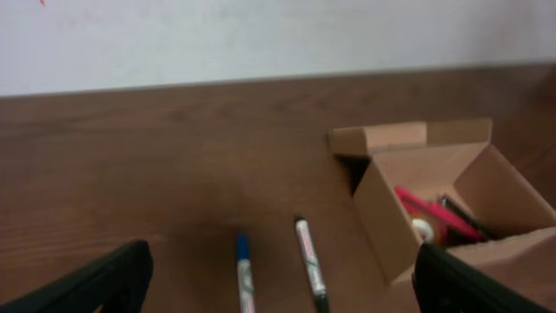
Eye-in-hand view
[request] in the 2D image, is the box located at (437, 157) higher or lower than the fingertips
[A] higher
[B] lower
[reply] [A]
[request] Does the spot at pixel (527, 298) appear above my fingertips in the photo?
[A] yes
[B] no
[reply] [B]
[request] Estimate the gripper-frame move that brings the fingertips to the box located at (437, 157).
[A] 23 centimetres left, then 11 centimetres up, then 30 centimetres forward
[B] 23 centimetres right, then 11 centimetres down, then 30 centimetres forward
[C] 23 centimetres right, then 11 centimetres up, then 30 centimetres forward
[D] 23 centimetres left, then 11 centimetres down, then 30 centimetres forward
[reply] [B]
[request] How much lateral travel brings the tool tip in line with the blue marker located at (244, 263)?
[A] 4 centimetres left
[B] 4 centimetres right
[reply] [A]
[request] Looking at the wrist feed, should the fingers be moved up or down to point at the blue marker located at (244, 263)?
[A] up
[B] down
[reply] [B]
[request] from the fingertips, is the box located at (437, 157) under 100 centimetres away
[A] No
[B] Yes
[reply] [B]
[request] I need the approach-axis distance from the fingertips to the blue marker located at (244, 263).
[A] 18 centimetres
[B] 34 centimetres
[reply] [A]
